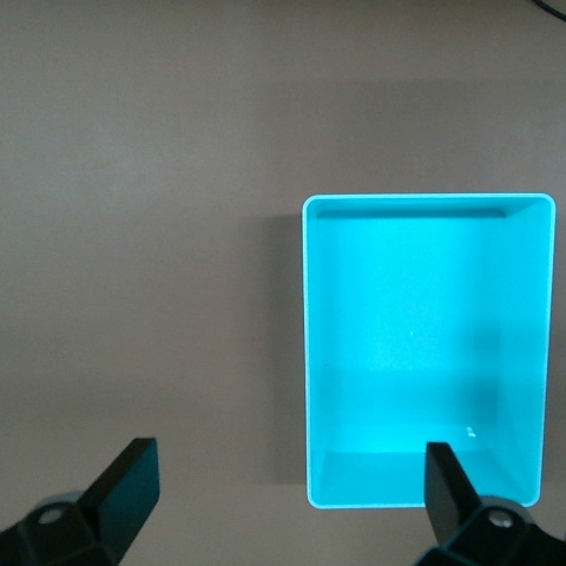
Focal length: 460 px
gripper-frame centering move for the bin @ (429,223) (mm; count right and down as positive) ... (+136, -88)
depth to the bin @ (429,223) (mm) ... 533
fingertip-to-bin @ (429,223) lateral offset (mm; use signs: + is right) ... +136
